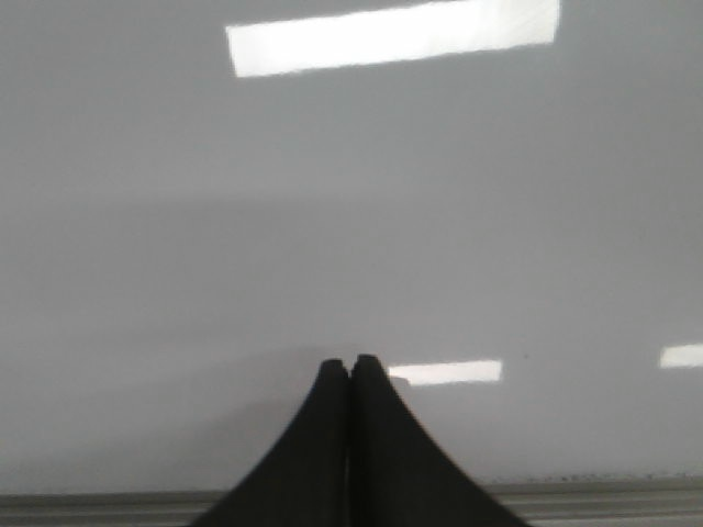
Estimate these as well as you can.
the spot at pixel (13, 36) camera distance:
15.3 centimeters
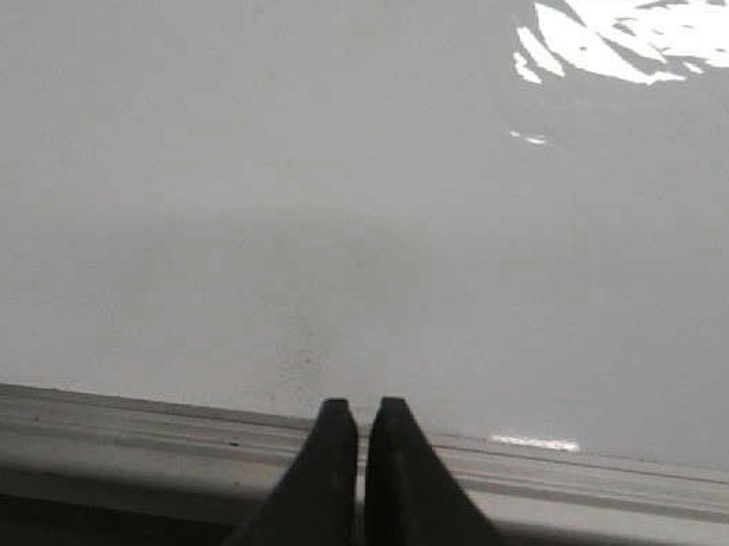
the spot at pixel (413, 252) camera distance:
18.4 centimeters
